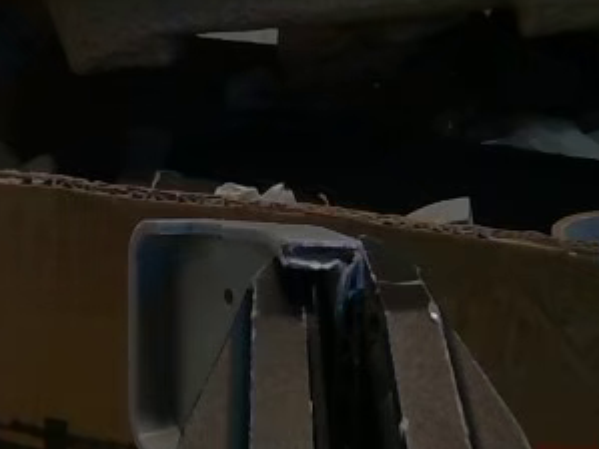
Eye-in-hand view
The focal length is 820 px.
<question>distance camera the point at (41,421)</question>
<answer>23.9cm or so.</answer>
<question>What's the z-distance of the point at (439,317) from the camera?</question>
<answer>The camera is 8.7cm from the point at (439,317).</answer>
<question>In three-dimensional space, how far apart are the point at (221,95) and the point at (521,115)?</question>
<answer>Somewhere around 13.7cm.</answer>
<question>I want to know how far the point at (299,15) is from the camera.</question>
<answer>Roughly 30.6cm from the viewpoint.</answer>
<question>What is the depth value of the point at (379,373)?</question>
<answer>The depth is 8.3cm.</answer>
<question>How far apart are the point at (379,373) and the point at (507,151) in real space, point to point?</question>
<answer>Around 27.9cm.</answer>
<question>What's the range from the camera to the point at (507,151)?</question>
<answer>Maybe 34.7cm.</answer>
